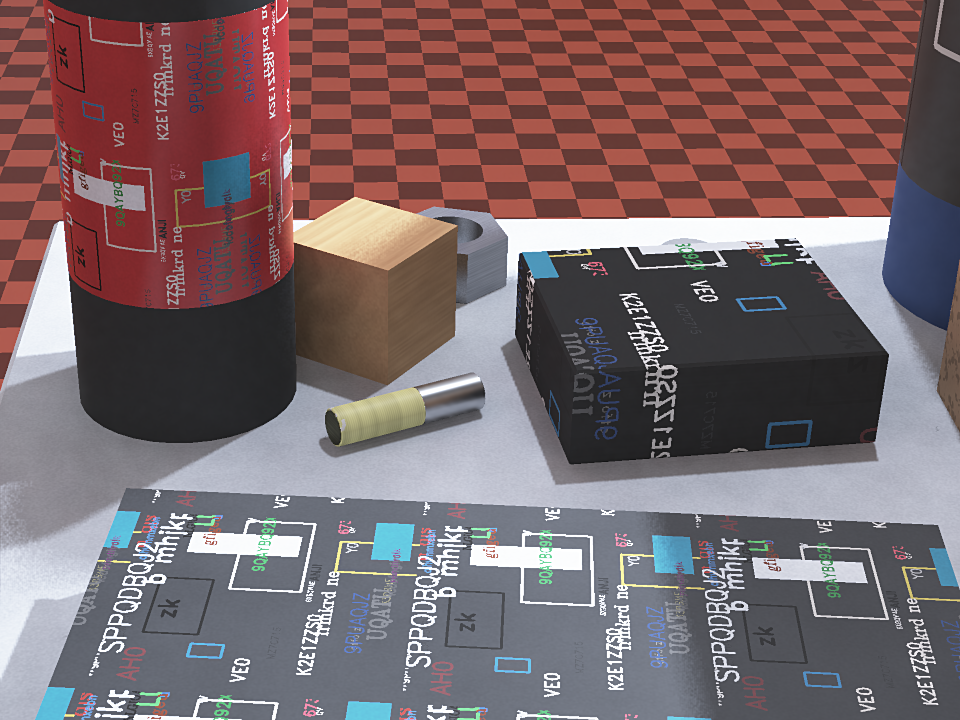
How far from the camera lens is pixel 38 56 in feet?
8.265

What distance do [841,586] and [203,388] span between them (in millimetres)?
175

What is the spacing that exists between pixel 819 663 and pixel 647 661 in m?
0.035

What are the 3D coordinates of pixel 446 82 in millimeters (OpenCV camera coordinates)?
(-47, -389, 2474)

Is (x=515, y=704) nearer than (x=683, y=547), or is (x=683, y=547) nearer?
(x=515, y=704)

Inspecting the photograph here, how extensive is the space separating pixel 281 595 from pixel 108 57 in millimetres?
138

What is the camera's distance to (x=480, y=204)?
210.5cm

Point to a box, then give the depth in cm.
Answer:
[695, 350], 46.1 cm

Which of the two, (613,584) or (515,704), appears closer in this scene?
(515,704)

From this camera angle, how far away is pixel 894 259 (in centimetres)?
55.3

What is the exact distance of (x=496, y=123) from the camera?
7.677 ft

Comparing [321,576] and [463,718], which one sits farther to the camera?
[321,576]

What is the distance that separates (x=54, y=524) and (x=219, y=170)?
9.6 centimetres

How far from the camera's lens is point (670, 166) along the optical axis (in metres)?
2.226

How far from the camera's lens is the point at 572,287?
492 mm

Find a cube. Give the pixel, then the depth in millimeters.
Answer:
(374,288), 485 millimeters

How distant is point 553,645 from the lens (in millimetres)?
359

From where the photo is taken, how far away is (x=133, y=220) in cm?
43.7

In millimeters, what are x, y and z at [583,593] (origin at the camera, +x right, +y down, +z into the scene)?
(22, 50, 374)
